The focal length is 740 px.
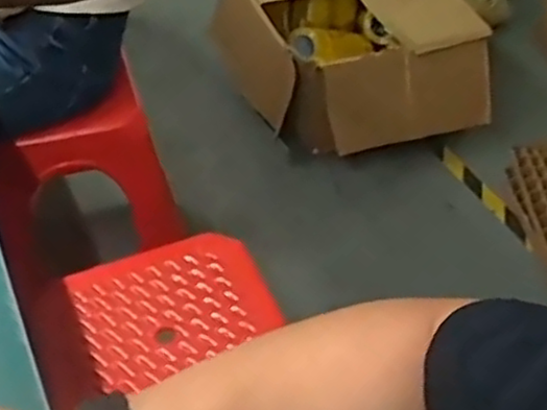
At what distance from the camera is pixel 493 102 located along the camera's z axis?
5.944 feet

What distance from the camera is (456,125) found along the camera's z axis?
1799mm

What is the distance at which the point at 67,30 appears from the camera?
1.148m

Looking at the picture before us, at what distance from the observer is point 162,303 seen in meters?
0.942

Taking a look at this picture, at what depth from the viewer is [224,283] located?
96.9 cm

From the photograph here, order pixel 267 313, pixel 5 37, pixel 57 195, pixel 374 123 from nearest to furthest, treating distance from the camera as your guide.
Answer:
pixel 267 313 → pixel 5 37 → pixel 57 195 → pixel 374 123

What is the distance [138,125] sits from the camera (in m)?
1.279

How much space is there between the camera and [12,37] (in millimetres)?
1149

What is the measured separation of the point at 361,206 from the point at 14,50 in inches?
34.94

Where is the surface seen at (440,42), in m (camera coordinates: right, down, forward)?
(0.395, -0.386, 1.746)

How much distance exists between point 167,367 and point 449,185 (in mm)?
1065

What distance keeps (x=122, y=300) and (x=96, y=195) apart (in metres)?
0.854

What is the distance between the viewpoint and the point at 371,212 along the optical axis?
1.744 meters

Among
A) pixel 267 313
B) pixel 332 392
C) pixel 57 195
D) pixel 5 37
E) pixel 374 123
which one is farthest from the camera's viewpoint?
pixel 374 123

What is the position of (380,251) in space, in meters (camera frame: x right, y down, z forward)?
(0.251, 0.110, 1.735)

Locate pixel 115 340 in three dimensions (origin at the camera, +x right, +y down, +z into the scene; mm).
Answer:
(-190, 163, 900)

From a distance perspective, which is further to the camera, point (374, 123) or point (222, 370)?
point (374, 123)

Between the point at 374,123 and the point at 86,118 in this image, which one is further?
the point at 374,123

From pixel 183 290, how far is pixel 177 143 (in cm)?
100.0

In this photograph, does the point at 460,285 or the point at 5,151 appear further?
the point at 460,285

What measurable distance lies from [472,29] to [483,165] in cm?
32.8

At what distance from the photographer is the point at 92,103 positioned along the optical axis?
122.0 centimetres

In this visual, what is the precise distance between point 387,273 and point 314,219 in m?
0.216
